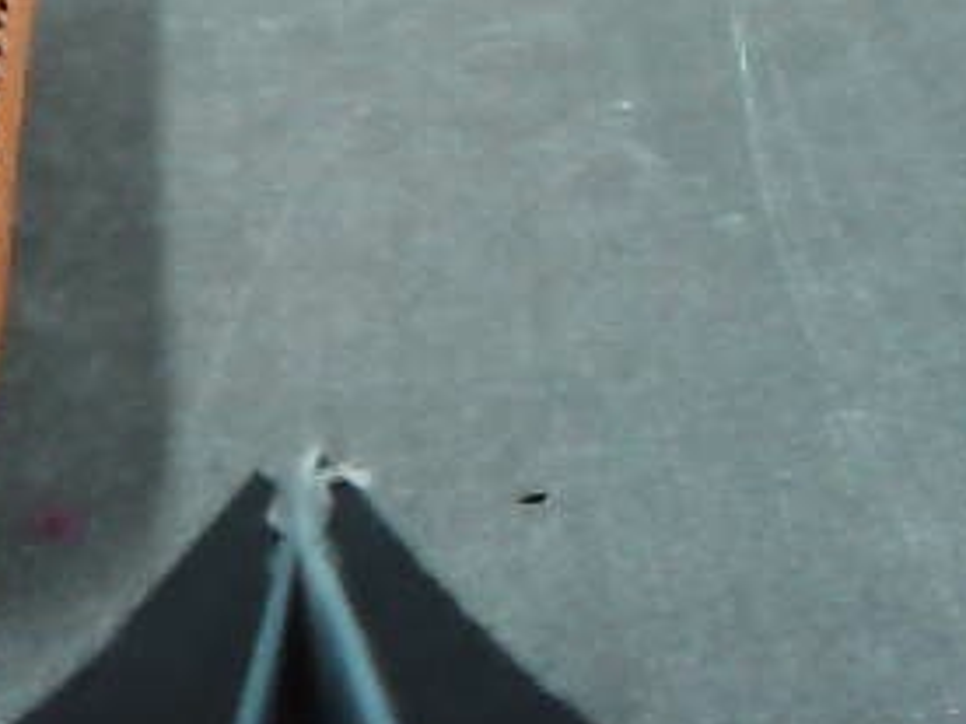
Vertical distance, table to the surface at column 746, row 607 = 0.0 centimetres
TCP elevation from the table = 11.7 centimetres
